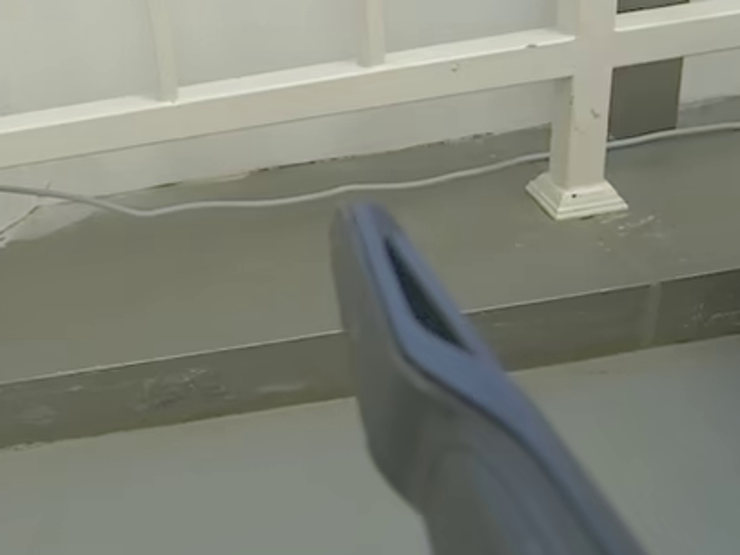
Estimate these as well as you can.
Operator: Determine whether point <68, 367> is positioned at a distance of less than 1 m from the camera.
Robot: yes
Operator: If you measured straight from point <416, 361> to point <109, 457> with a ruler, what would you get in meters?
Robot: 0.746 m
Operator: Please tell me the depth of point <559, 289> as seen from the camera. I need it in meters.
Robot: 0.862 m
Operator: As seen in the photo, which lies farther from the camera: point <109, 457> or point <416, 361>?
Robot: point <109, 457>
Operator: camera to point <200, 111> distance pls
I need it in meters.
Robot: 0.797 m
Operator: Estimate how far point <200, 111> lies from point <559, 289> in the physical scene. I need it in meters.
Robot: 0.357 m
